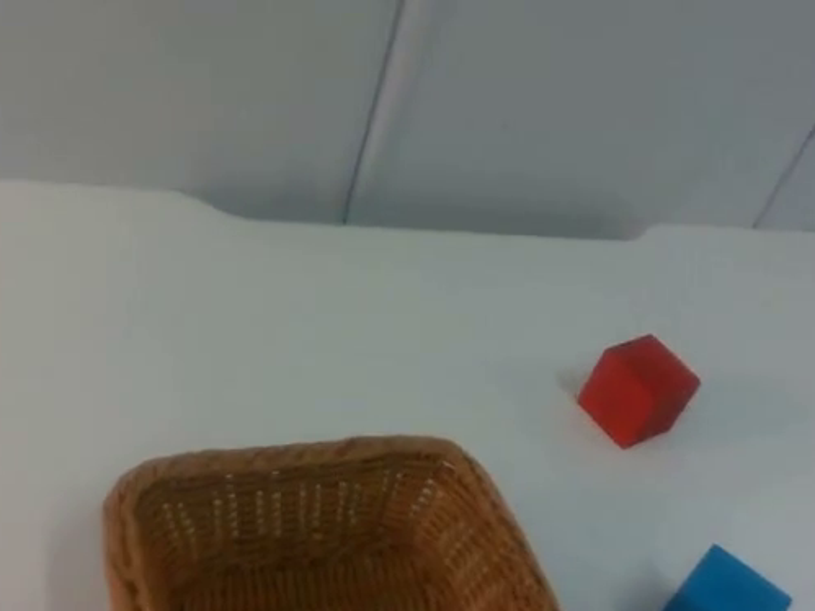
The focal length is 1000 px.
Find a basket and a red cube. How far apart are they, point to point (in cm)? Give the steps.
Basket: pixel (139, 538), depth ~ 43.7 cm
Red cube: pixel (641, 389), depth ~ 64.1 cm
Offset across the image ~ 27.6 cm
Depth offset = 64.1 - 43.7 = 20.4 cm
Total distance = sqrt(offset across the image**2 + depth offset**2) = sqrt(27.6**2 + 20.4**2) = 34.3 cm
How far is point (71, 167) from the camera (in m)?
0.697
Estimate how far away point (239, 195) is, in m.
0.753
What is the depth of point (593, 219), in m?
0.878
